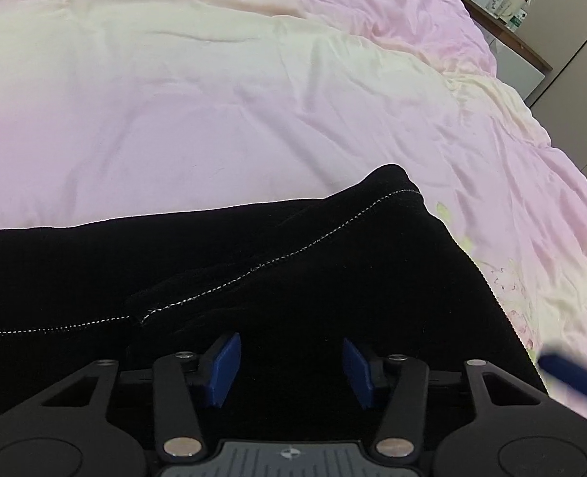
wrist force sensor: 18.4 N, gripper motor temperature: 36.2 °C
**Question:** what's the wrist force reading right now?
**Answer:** 18.4 N

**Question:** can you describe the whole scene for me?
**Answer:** a black garment with a line of pale stitching is spread over a wrinkled pinkish-white cover. a dark gripper with blue tips reaches in from the bottom edge. in the top right corner there's a bit of a wooden edge with something small on it, next to a plain greyish surface.

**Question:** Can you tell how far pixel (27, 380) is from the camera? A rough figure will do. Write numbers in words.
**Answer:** Eleven centimetres

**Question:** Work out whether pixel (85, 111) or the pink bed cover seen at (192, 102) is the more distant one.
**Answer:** The pink bed cover seen at (192, 102)

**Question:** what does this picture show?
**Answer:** a black piece of clothing with pale stitching lies on a pink and white bed cover, with a gripper at the bottom of the view.

